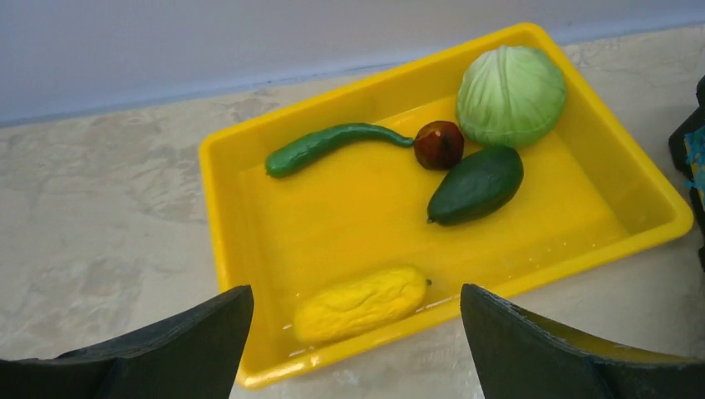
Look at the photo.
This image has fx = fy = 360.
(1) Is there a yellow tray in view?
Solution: yes
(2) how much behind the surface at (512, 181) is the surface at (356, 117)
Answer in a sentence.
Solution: The distance from the camera to the surface at (356, 117) exceeds that to the surface at (512, 181) by 3.2 inches.
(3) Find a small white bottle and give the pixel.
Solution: The camera can't see the small white bottle from here.
